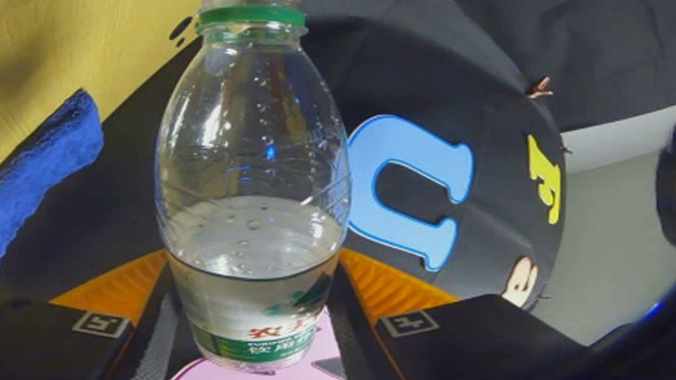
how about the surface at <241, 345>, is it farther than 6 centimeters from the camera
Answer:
yes
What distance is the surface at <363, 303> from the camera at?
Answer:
10.4 centimeters
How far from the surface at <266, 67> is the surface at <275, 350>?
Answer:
11.9 centimeters
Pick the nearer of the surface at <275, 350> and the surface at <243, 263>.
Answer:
the surface at <243, 263>
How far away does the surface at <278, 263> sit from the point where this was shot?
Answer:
9.5 centimeters
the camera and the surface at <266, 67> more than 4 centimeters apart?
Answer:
yes
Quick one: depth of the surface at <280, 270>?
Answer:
9.6 centimeters
